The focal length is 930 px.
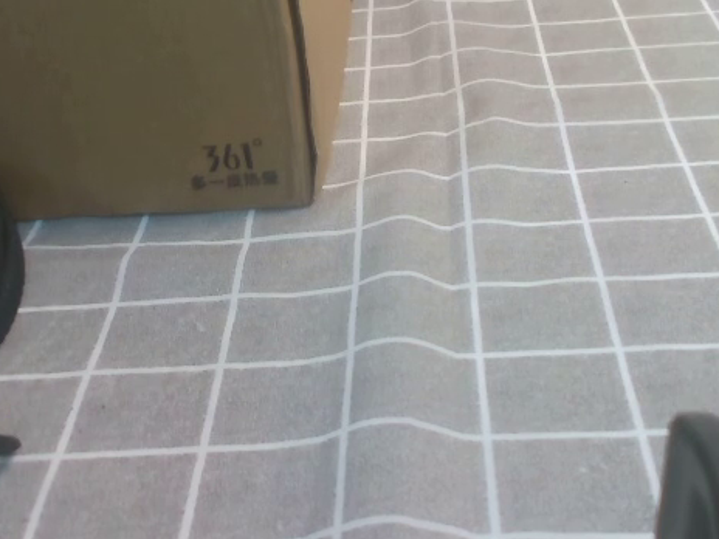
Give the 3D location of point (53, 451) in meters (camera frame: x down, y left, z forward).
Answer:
(0.060, 0.100, 0.306)

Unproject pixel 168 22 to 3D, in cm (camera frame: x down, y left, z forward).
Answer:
(-9.0, 7.0, 34.8)

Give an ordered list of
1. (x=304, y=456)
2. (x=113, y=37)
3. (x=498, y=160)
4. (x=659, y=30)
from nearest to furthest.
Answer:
(x=304, y=456) → (x=113, y=37) → (x=498, y=160) → (x=659, y=30)

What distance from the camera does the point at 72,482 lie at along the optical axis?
11.62 inches

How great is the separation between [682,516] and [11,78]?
12.64 inches

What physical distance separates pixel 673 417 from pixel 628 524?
4.6 cm

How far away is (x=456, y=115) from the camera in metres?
0.456

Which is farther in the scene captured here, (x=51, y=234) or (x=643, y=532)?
(x=51, y=234)

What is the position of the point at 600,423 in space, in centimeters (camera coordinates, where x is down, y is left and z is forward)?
(4.9, -7.7, 29.5)

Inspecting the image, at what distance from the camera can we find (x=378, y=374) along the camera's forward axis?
313 mm

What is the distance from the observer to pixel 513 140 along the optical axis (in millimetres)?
434

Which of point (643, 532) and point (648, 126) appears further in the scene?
point (648, 126)

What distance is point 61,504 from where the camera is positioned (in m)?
0.289

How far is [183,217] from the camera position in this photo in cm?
40.8

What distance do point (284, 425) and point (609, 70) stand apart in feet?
0.914

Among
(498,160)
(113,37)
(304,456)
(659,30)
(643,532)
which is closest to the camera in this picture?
(643,532)

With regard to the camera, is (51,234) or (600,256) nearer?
(600,256)

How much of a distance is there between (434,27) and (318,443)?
31.5 centimetres

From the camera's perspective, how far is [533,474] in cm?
28.0

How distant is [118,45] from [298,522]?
191mm

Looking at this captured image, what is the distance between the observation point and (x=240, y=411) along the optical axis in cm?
31.3

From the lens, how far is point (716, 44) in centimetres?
49.7
